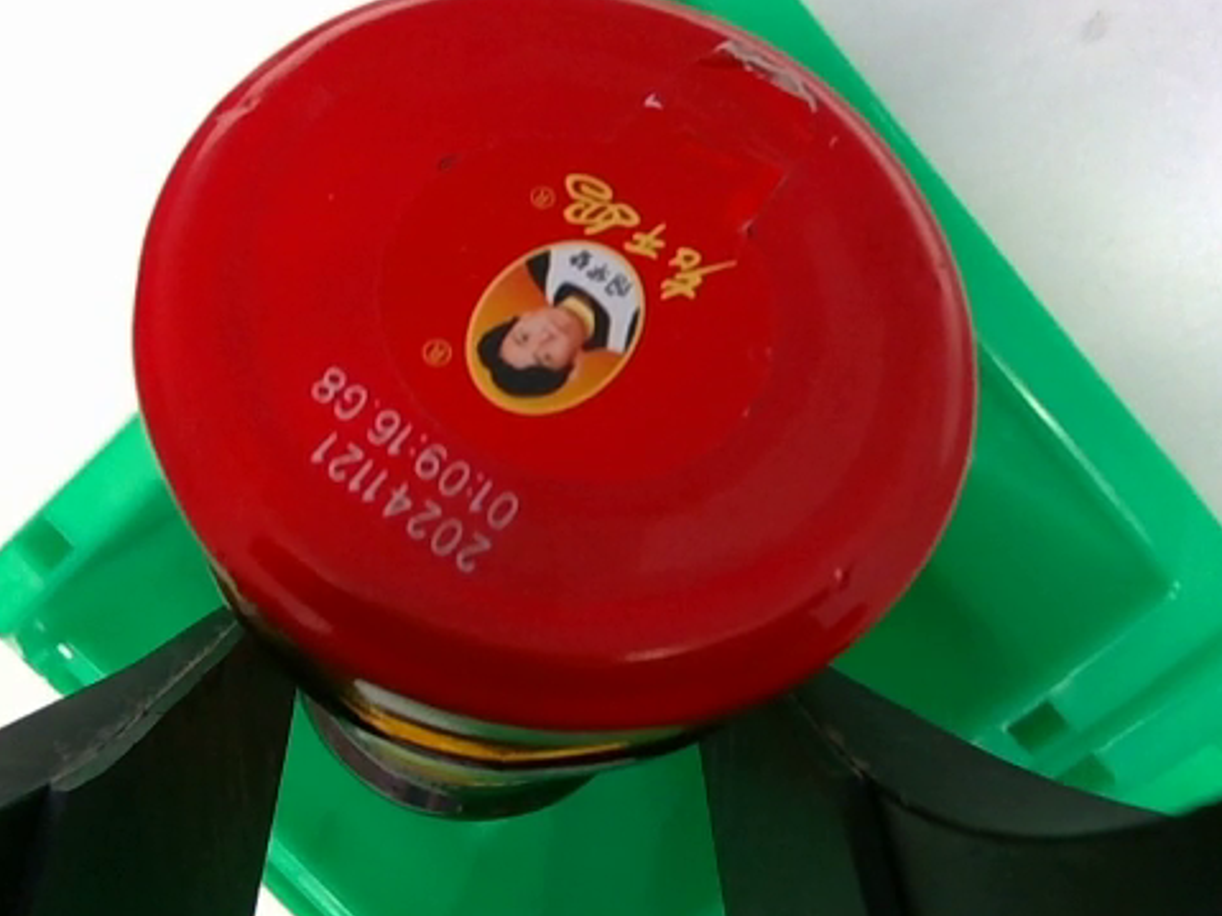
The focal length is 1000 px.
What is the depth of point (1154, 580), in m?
0.135
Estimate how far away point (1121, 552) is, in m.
0.137
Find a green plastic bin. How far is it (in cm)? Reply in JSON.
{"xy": [1080, 631], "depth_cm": 13.7}
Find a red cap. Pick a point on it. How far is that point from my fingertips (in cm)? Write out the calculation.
Where the fingertips would meet: at (497, 609), depth: about 14.9 cm
Red cap: at (557, 353), depth: about 7.2 cm
Forward = object depth - fingertip depth = 7.2 - 14.9 = -7.7 cm
Right of the fingertips: about 0.7 cm
Down from the fingertips: about -2.7 cm
Straight-line distance = sqrt(forward^2 + right^2 + down^2) = sqrt((-7.7)^2 + 0.7^2 + (-2.7)^2) = 8.2 cm
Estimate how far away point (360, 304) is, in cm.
7.2
